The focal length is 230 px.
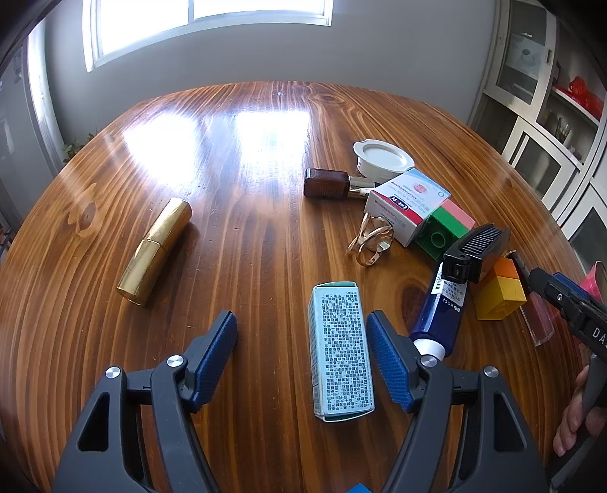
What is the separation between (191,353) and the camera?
0.079 meters

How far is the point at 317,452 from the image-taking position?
0.276 feet

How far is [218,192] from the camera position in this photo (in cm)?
19.4

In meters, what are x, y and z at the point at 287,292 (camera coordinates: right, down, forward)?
(-0.007, 0.024, 0.140)

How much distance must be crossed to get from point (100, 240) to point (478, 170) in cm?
51.0

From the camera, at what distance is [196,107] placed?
0.363 m

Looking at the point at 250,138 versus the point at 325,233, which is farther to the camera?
the point at 250,138

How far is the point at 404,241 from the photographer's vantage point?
16.2 centimetres

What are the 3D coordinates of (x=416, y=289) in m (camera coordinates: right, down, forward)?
(0.081, 0.025, 0.145)

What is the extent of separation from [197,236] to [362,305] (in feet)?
0.412

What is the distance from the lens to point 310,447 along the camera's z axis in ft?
0.282

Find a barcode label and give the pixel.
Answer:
(449, 284)

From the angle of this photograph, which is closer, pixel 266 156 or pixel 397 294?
pixel 397 294

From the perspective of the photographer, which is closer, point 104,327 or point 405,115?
point 104,327

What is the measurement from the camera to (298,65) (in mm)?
848

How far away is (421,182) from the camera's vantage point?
0.180 m

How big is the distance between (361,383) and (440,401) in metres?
0.040

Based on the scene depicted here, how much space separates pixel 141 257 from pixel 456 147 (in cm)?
48.8
